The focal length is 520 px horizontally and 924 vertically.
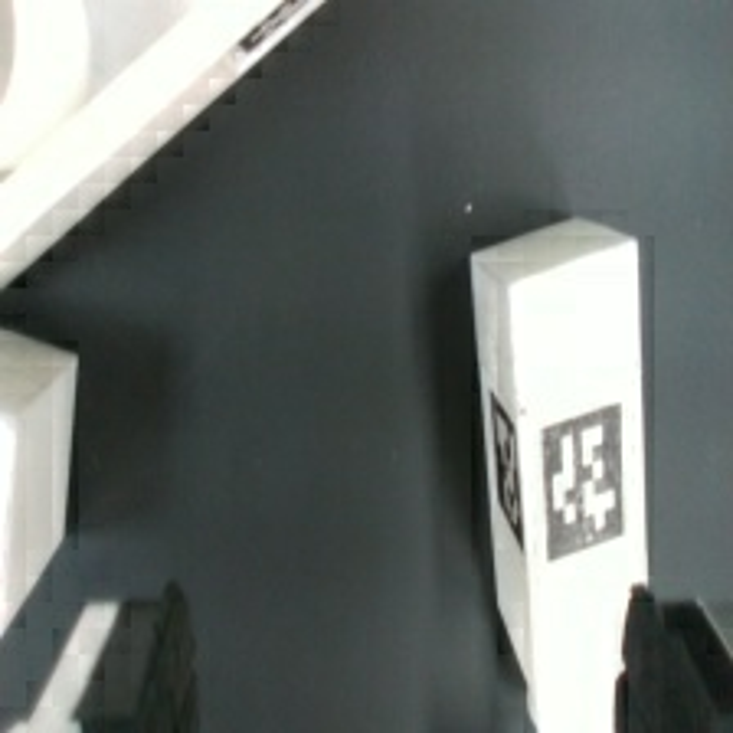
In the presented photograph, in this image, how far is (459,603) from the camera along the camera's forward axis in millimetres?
160

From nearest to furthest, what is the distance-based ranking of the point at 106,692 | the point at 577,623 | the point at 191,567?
the point at 106,692 → the point at 577,623 → the point at 191,567

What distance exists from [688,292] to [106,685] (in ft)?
0.52

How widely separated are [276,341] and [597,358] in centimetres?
8.3

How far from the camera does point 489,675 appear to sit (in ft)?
0.54

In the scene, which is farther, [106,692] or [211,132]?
[211,132]

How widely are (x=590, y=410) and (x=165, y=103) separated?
102 mm

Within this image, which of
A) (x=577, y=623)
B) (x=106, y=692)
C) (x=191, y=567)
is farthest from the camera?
(x=191, y=567)

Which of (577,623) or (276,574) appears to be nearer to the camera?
(577,623)

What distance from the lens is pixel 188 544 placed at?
0.15 m

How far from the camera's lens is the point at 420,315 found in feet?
0.48

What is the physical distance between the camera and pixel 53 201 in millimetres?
105

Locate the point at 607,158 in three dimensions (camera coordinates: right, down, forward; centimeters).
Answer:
(6.7, -3.2, 14.7)

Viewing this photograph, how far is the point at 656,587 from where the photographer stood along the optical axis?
0.546 feet

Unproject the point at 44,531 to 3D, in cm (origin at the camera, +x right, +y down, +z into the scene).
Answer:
(-8.1, 2.4, 12.9)

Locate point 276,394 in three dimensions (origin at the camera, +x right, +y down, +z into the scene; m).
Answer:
(-0.027, 0.005, 0.146)

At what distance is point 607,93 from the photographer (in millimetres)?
145

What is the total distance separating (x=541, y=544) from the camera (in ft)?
0.41

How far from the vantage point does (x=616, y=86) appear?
0.14m

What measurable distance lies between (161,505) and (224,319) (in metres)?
0.04

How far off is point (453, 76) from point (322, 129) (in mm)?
36

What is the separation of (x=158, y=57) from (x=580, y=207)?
0.11m

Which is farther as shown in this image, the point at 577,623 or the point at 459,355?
the point at 459,355
